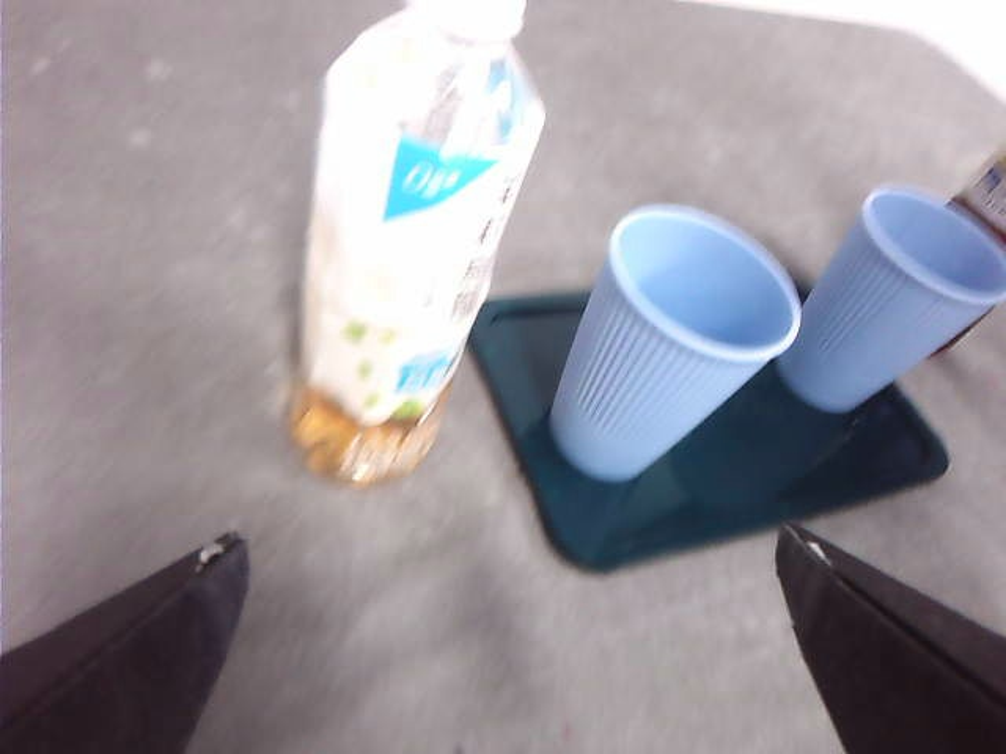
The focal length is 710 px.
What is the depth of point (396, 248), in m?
0.210
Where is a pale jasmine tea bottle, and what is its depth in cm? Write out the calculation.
Position in the image: (418, 236)
Edges: (308, 226), (497, 249)
Size in the image = √((497 − 308)² + (249 − 226)²) = 190 px
Physical size ≈ 6.0 cm
Depth = focal length × physical size / size in the image = 710 × 6.0 / 190 = 22.4 cm
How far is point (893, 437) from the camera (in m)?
0.426
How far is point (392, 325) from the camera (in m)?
0.232
